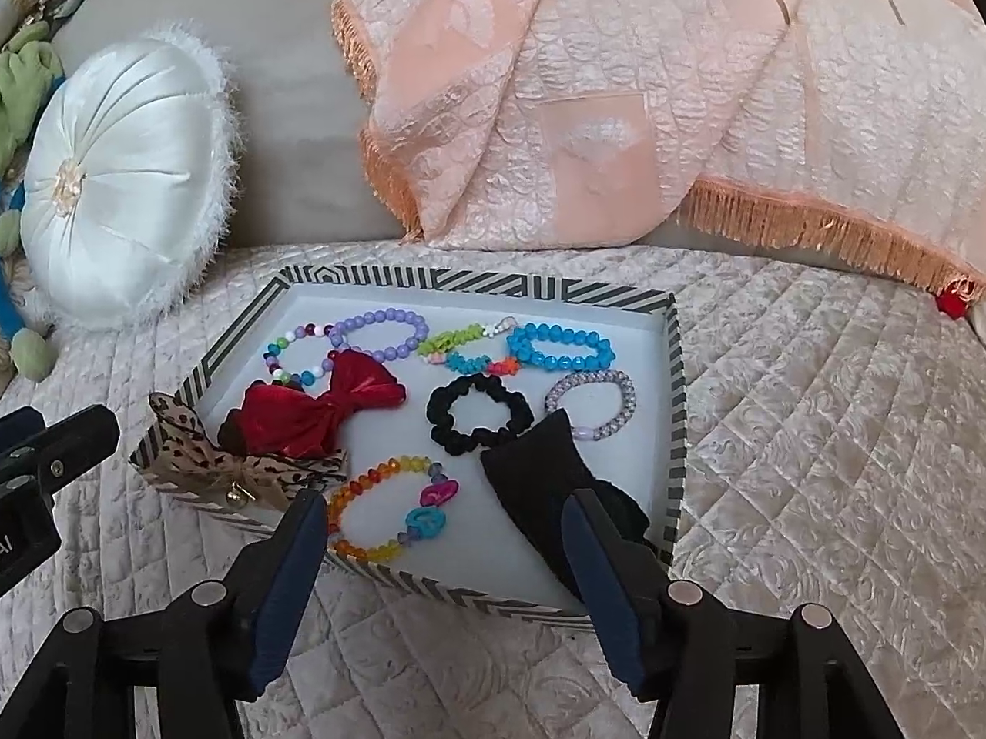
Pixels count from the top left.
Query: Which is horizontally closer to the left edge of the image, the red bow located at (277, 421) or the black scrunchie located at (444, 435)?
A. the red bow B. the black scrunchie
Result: A. the red bow
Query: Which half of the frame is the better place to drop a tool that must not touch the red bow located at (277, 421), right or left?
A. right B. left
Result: A. right
